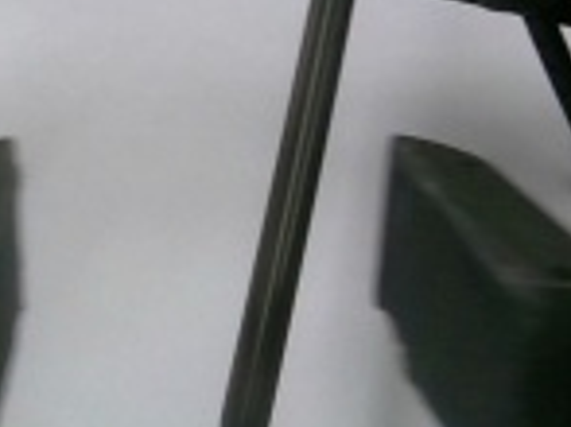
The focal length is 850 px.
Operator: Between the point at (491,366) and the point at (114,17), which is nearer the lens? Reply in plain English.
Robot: The point at (491,366).
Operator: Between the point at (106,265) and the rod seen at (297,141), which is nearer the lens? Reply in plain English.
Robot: The rod seen at (297,141).
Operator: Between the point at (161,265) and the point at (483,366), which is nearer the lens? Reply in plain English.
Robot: The point at (483,366).
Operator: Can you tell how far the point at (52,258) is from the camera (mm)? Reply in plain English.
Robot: I'd say 271 millimetres.
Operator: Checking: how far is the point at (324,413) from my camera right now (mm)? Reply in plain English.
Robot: Close to 247 millimetres.
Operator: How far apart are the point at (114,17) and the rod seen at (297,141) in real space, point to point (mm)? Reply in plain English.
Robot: It comes to 335 millimetres.
